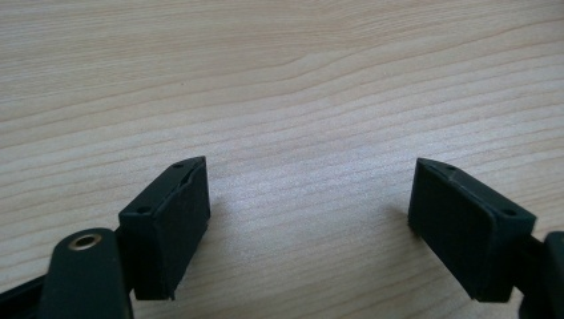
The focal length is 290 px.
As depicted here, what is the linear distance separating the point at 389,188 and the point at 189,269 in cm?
8.0

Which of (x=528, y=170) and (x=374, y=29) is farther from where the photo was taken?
(x=374, y=29)

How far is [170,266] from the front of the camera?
0.224 feet

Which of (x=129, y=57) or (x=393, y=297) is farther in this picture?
(x=129, y=57)

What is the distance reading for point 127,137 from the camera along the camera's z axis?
0.407 ft

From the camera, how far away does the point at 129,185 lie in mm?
113

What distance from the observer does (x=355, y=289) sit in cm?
9.6

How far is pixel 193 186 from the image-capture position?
8.1 centimetres

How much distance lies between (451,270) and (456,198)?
19 millimetres

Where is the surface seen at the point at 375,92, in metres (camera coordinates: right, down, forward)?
(0.044, -0.032, 0.136)

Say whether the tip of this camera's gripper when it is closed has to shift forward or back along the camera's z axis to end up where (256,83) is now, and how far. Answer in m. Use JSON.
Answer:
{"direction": "forward", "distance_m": 0.025}

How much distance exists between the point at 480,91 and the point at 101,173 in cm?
17.4

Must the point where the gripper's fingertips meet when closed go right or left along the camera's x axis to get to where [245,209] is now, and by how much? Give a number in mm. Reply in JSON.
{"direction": "left", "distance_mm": 23}

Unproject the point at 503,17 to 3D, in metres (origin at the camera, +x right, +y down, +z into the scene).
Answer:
(0.126, -0.081, 0.163)

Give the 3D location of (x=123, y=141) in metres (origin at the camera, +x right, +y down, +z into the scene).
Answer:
(-0.068, -0.008, 0.123)

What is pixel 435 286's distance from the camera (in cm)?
9.6

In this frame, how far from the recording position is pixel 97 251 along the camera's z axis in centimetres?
5.8

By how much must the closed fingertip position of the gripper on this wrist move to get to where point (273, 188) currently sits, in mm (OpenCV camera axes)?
(-13, 4, 0)

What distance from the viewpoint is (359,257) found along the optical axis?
0.332 ft

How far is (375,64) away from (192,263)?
0.12 m

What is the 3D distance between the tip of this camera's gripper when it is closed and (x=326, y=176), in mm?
9

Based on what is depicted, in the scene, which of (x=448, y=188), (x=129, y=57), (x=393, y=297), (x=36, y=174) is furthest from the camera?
(x=129, y=57)

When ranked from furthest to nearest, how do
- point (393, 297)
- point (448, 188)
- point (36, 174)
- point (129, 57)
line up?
1. point (129, 57)
2. point (36, 174)
3. point (393, 297)
4. point (448, 188)

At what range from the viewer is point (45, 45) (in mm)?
151

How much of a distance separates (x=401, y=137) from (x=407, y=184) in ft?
0.07

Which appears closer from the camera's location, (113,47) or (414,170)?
(414,170)

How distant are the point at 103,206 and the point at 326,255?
8.6 centimetres
